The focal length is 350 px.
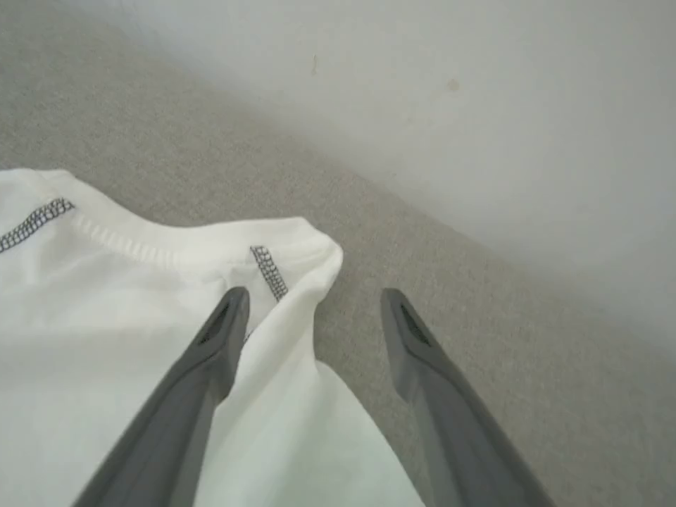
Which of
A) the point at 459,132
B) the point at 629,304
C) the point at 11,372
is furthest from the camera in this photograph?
the point at 629,304

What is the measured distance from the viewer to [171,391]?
0.227ft

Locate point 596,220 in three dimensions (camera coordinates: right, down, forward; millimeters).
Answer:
(226, -29, 314)

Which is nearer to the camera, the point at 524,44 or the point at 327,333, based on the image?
the point at 327,333

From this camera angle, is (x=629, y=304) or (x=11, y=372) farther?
(x=629, y=304)

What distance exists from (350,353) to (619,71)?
25.2 centimetres

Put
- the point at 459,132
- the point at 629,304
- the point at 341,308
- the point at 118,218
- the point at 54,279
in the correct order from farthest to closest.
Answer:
1. the point at 629,304
2. the point at 459,132
3. the point at 341,308
4. the point at 118,218
5. the point at 54,279

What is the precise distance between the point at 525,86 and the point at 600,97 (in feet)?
0.160

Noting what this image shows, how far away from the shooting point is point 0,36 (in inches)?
9.04

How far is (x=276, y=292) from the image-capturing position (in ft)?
0.545

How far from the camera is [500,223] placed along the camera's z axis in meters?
0.361

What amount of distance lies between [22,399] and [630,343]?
0.368m

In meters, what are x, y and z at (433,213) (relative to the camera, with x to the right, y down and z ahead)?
(0.104, -0.043, 0.389)

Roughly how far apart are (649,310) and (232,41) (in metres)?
0.498

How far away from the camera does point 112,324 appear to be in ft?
0.440

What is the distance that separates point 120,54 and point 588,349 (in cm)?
41.6

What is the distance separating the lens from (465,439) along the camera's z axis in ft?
0.215

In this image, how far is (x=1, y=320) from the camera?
0.119m

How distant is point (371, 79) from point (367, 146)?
0.070 m

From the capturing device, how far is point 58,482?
0.114 m

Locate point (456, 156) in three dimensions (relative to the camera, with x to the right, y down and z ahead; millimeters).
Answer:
(109, -90, 329)

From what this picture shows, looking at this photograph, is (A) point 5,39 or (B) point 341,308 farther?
(A) point 5,39

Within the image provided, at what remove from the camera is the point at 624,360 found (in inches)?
10.13
